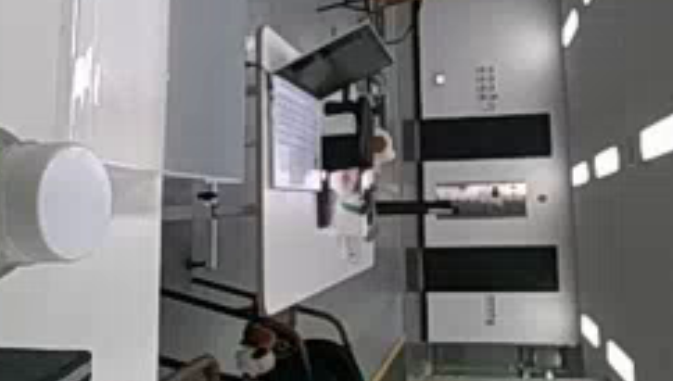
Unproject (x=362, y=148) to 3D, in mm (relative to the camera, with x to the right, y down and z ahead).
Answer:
(72, -113, 1593)

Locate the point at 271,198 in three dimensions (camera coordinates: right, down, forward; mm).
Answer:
(-130, 14, 1252)

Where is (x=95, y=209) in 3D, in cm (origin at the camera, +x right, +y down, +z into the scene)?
(-8.2, 0.6, 21.6)

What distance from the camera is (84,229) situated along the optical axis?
210mm

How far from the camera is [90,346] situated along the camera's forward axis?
0.515 meters

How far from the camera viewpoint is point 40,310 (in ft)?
1.519

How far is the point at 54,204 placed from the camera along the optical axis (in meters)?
0.198

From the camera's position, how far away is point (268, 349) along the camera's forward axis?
1.765 m

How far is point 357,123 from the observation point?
1599 mm

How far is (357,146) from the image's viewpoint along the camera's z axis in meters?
1.593

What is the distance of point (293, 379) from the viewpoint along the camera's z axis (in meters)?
1.734

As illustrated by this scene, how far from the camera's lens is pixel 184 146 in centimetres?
61.7
